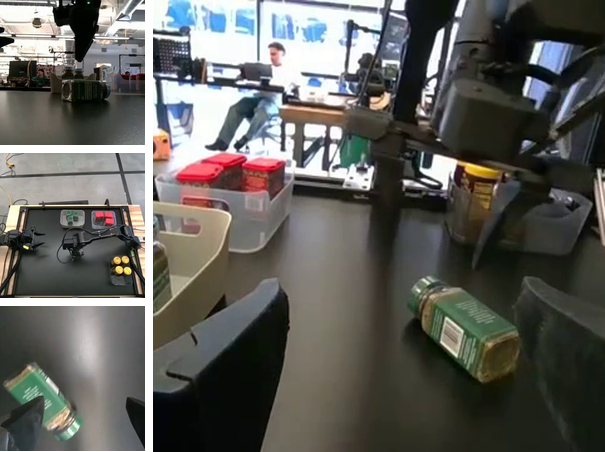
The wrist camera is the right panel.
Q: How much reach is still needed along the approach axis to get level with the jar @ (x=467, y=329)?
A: 19.2 centimetres or so.
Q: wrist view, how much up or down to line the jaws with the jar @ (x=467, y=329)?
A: Moving 13.7 centimetres down aligns it.
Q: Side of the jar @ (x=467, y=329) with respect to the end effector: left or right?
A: I'm going with right.
